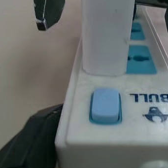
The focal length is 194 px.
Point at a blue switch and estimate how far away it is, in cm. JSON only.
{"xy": [106, 106], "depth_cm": 8.0}
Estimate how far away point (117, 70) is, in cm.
10.2
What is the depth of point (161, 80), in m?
0.10
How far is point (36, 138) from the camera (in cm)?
6.7
